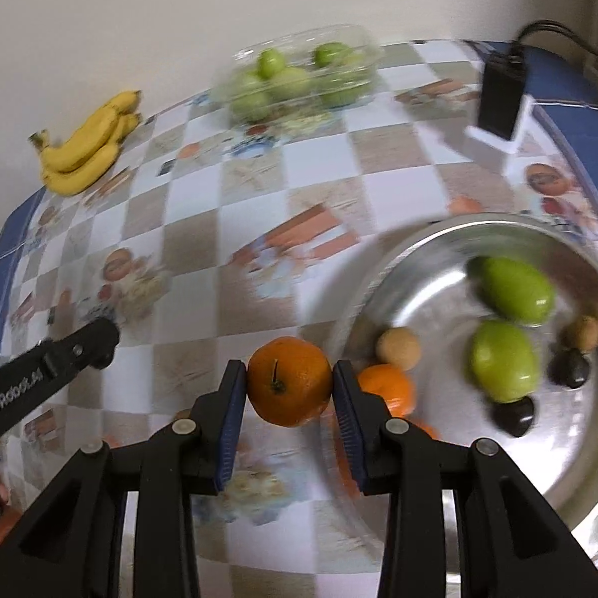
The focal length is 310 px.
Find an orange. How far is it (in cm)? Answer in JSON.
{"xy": [288, 381], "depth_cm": 11.1}
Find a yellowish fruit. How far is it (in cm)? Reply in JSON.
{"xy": [76, 181], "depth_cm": 38.4}
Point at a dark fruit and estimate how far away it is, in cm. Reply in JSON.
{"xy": [514, 417], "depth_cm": 13.4}
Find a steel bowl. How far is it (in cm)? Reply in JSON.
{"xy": [431, 268], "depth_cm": 18.9}
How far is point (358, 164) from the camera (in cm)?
25.4
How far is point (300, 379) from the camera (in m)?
0.111
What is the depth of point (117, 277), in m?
0.297
